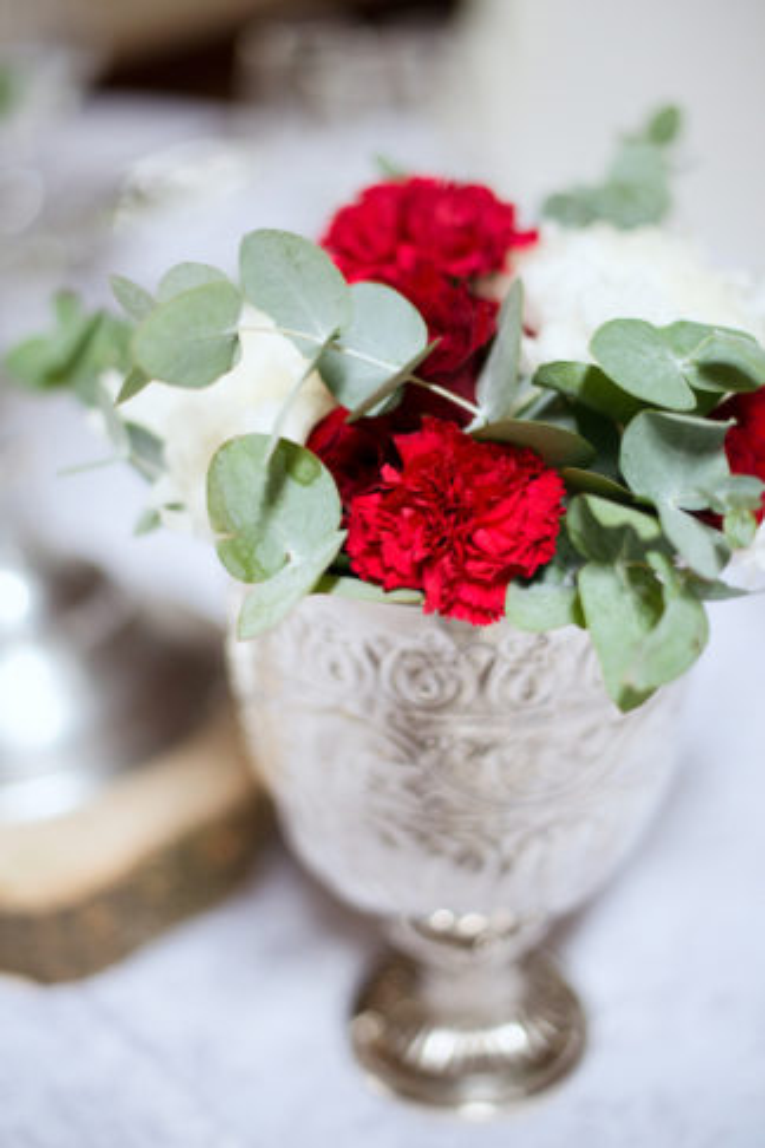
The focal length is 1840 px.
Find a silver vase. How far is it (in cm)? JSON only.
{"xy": [452, 823], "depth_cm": 53.0}
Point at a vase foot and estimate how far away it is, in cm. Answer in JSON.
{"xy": [468, 1038], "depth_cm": 61.3}
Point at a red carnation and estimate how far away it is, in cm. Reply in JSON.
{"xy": [456, 520], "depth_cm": 45.3}
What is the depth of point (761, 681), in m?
0.753
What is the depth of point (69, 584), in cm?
69.1
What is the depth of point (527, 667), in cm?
49.5
